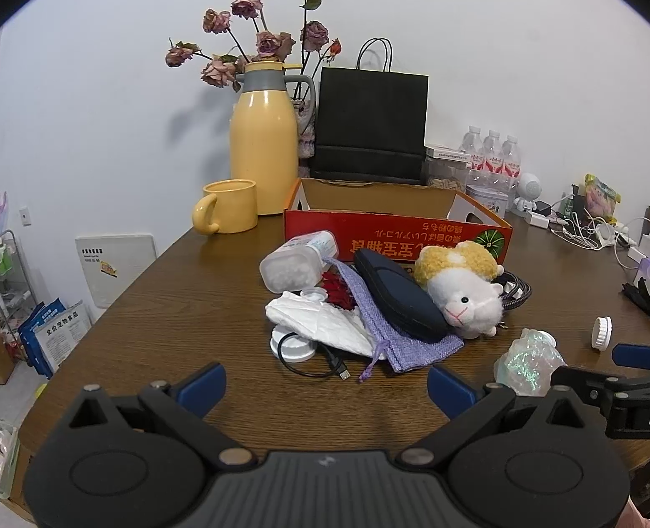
From where the picture was taken, the point at <212, 101> is about 29.4 in away.
For the point at <245, 318> versus the point at <311, 187>, the deeper object is the point at <311, 187>.
As far as I can tell, the point at <233, 123> is 21.0 in from the camera.
Of the two, the point at <338, 43> and the point at <80, 226>, the farther is the point at <80, 226>.
